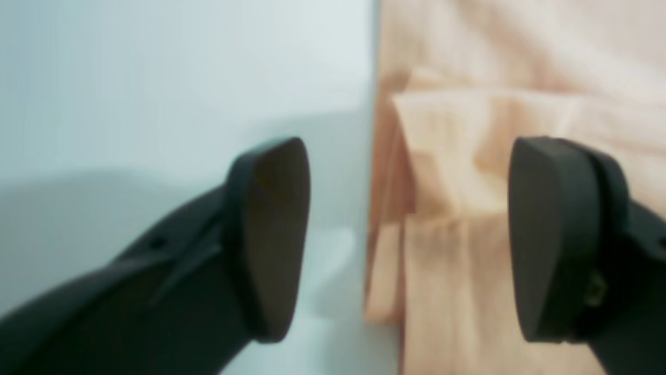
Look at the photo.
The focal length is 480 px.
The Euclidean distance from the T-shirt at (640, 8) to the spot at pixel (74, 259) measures 20 centimetres.
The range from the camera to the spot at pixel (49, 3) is 18 centimetres.
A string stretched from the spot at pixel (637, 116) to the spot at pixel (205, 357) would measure 14 centimetres.
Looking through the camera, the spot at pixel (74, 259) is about 17 centimetres away.
